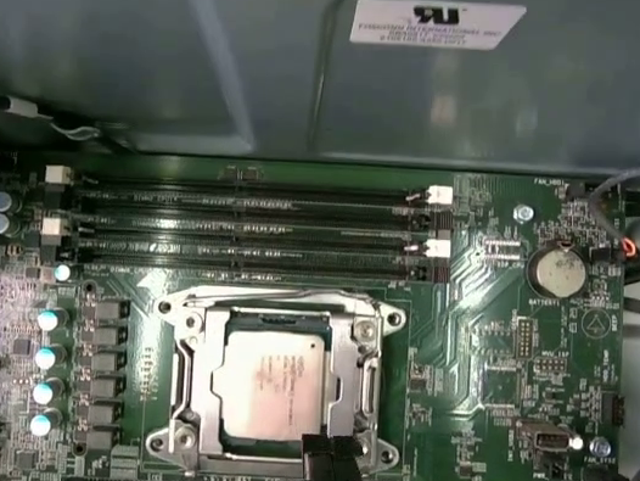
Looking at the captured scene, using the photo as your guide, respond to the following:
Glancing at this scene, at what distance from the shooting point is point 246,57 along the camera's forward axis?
0.112m

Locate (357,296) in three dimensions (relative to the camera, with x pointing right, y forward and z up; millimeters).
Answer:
(15, 194, -23)

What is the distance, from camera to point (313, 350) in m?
0.189

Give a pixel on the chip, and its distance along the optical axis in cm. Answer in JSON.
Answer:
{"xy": [271, 381], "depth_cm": 18.7}

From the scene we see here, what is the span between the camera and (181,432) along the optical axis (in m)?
0.185

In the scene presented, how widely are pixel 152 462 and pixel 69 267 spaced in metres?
0.086

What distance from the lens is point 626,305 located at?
0.710 ft

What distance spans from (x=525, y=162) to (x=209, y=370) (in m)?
0.151

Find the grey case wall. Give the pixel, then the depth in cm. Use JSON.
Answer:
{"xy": [271, 62], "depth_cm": 11.3}

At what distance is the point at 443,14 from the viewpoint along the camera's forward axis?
9.0cm

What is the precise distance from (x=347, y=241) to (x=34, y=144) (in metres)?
0.136

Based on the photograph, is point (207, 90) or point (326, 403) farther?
point (326, 403)

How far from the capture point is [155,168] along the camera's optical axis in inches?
7.79

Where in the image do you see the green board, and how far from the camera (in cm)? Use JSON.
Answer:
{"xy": [489, 356], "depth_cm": 20.1}

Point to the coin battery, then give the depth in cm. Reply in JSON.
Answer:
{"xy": [556, 272], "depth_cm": 19.9}

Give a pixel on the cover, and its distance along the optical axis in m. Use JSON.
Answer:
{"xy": [209, 374], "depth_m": 0.187}

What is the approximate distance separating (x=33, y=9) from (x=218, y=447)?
158mm

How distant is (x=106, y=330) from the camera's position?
18.6cm

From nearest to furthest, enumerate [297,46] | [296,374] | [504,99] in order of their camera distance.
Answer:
[297,46] → [504,99] → [296,374]

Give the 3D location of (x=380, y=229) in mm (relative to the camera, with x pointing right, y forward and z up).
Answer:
(24, 199, 4)

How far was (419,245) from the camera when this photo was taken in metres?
0.195

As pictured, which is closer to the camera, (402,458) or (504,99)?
(504,99)

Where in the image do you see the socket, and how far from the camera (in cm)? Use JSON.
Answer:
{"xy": [391, 319], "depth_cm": 20.1}
